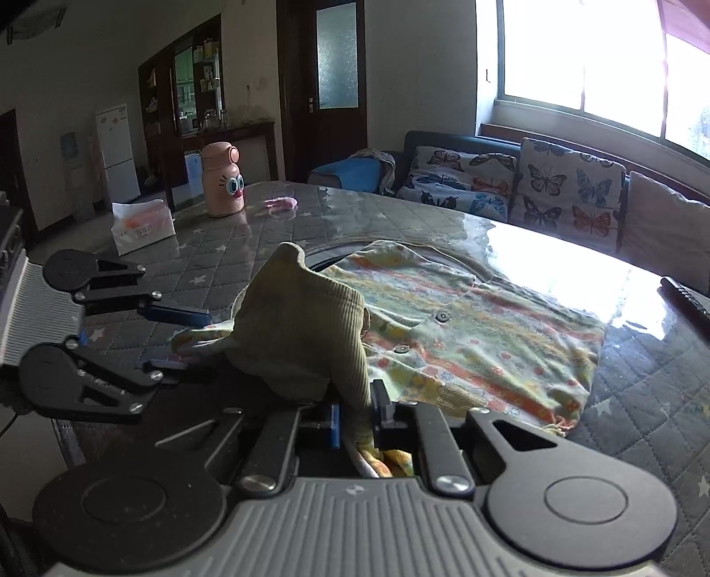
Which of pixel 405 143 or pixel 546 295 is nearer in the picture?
pixel 546 295

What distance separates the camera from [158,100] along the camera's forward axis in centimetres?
336.7

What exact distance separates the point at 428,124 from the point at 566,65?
135.8 cm

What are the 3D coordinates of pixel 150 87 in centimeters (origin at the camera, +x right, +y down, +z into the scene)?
(-296.7, -319.6, 328.9)

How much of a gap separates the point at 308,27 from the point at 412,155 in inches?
67.18

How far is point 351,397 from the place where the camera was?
0.407 feet

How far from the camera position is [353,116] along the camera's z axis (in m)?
2.345

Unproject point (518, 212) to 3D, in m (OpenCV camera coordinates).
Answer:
(0.863, -0.498, 1.532)

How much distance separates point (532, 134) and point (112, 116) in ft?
15.868

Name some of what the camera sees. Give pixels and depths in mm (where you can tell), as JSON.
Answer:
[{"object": "tissue pack", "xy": [141, 224], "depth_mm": 501}, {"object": "olive hem", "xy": [302, 337]}, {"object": "pink cartoon bottle", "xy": [221, 180], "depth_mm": 582}, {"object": "dark remote", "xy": [686, 300]}, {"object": "table", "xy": [666, 391]}]

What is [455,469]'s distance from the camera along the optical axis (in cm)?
6.0

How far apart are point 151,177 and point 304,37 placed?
2980 millimetres

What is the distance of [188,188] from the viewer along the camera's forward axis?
3732 millimetres

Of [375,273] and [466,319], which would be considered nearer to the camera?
[466,319]

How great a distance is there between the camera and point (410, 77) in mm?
1741

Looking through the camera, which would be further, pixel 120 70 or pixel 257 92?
pixel 120 70

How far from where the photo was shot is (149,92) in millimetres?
3346

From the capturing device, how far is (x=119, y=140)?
3185 millimetres
